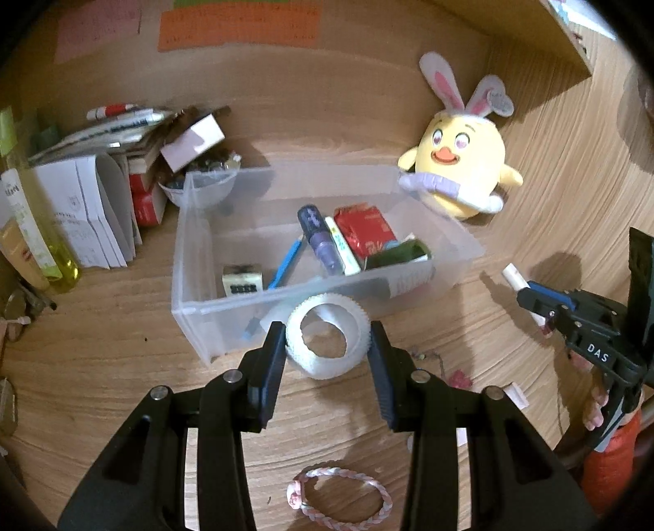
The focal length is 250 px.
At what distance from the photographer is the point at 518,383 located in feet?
0.629

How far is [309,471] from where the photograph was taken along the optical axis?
13.1cm

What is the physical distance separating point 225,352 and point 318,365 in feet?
0.370

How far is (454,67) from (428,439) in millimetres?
497

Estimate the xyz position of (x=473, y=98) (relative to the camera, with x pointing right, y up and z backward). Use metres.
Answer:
(0.246, 0.280, -0.304)

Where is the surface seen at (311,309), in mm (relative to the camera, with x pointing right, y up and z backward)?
(-7, -20, -115)

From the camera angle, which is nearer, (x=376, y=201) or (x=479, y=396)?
(x=479, y=396)

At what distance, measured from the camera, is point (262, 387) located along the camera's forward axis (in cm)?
7.3

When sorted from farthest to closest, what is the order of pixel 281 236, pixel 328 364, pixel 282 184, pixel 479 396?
1. pixel 281 236
2. pixel 282 184
3. pixel 328 364
4. pixel 479 396

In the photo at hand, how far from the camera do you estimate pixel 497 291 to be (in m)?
0.286

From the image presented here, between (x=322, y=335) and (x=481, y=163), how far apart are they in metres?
0.317

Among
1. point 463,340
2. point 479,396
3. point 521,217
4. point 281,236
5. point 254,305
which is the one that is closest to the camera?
point 479,396

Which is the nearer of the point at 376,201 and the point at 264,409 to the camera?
the point at 264,409

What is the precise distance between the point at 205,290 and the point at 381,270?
5.42 inches

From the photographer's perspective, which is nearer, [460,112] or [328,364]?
[328,364]

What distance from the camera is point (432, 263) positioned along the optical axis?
7.24 inches

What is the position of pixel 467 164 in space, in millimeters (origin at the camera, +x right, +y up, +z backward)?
(200, 144, -299)

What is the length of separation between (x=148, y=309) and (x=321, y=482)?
0.205 metres

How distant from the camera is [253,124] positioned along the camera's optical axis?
0.305 meters

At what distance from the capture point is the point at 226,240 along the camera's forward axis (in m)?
0.268

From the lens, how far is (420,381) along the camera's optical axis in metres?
0.074

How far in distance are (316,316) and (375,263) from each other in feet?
0.349

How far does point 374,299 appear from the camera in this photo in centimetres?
19.4
